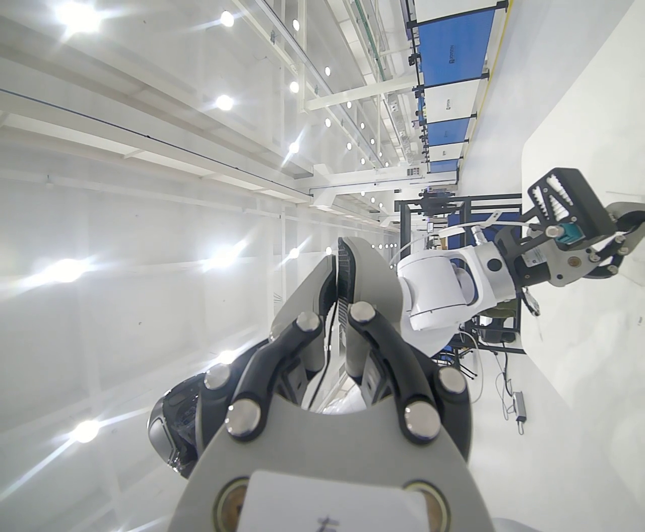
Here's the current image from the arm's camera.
[request] What distance is the spot at [133, 48] from the camera at?
[1] 2.32 meters
[2] 1.64 meters
[reply] 1
[request] Check: the spot at [264, 117] nearer than 2 meters to camera?
[1] No
[2] Yes
[reply] 1
[request] What's the depth to the spot at [235, 30]?
[1] 4.82 meters
[2] 3.32 meters
[reply] 2
[request] Roughly how far is the spot at [235, 30] from the spot at [133, 48] in the actual scene?
[1] 1.63 meters
[2] 5.99 meters
[3] 3.13 meters
[reply] 1
[request] In this photo, does the spot at [236, 224] lie less than 2 meters from the point the shot was taken from?
[1] Yes
[2] No
[reply] 2
[request] What distance is there between the spot at [506, 171] and the spot at [479, 43]?
[1] 1.83 meters
[2] 0.84 meters
[3] 0.18 meters
[4] 0.39 meters
[reply] 1
